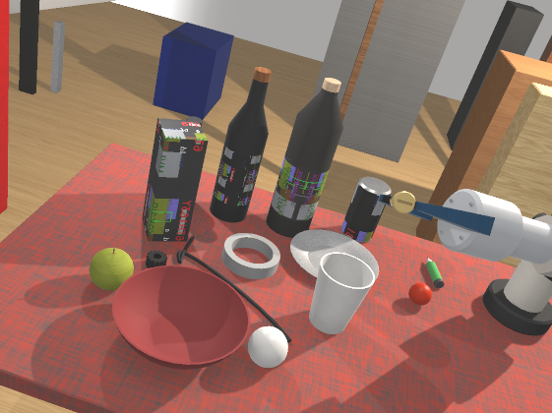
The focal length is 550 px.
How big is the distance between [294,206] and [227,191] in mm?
131

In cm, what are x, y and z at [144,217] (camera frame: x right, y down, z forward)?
(-24.2, 2.1, 99.9)

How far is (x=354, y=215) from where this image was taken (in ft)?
3.66

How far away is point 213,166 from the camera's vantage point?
9.599 feet

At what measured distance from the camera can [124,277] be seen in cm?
81.5

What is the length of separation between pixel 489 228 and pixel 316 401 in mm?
351

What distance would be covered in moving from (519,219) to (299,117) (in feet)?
1.53

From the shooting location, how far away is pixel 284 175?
41.02 inches

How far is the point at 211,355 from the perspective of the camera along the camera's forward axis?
2.521ft

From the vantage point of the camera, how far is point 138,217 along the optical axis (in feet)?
3.33

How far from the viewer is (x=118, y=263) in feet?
2.65

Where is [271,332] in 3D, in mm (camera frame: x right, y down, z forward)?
(-8, 175, 771)

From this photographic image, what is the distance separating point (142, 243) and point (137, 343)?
9.64 inches

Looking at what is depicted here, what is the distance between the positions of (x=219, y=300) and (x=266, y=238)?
25.1cm

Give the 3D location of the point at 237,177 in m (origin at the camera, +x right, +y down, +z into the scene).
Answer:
(-0.073, -0.054, 1.029)

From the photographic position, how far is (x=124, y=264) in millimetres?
815

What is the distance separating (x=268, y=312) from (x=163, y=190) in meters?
0.26

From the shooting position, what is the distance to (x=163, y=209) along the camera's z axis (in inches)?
36.86
